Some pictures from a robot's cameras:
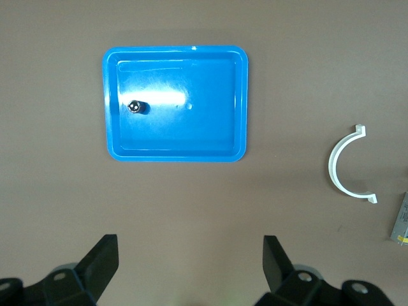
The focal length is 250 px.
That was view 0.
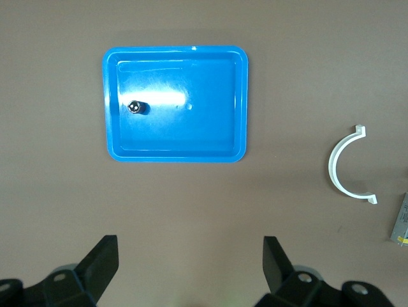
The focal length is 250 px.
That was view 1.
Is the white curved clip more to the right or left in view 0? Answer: Right.
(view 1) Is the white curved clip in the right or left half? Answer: Right.
